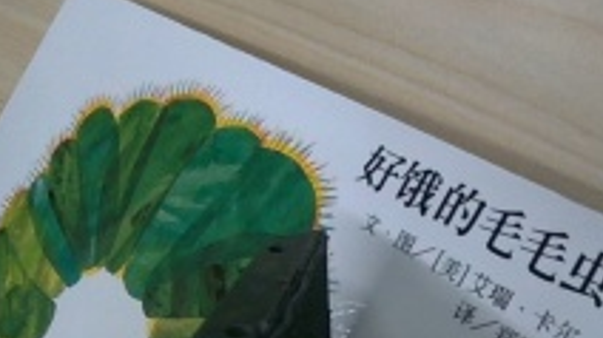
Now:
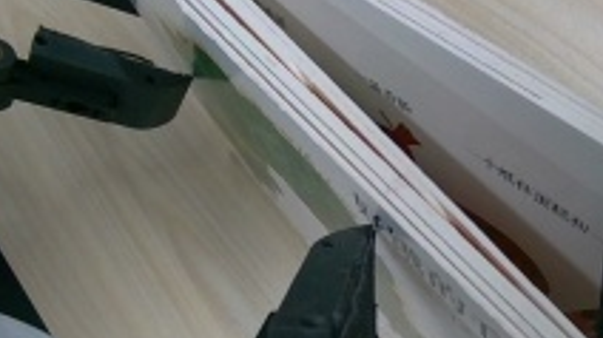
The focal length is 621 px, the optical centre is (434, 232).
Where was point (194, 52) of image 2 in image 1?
moved
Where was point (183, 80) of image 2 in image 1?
moved
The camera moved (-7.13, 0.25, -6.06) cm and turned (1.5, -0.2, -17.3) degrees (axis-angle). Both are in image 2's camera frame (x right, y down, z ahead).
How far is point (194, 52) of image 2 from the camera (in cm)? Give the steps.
In image 1: it moved, so can't triangulate
Estimated depth ≈ 16.2 cm
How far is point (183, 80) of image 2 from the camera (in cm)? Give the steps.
In image 1: it moved, so can't triangulate
Estimated depth ≈ 17.9 cm
